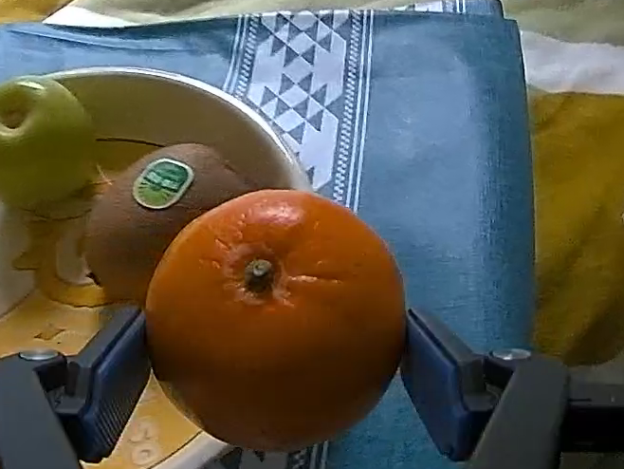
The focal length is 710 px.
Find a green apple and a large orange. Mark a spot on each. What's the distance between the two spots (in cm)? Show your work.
Green apple: pixel (30, 129), depth ≈ 26.6 cm
Large orange: pixel (272, 309), depth ≈ 12.2 cm
Difference in the image plane ≈ 10.1 cm
Depth difference = 26.6 − 12.2 = 14.4 cm
Straight-line distance = √(difference in the image plane² + depth difference²) = √(10.1² + 14.4²) = 17.6 cm
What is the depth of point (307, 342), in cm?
12.0
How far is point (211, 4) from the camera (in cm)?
74.9
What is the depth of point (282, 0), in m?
0.734
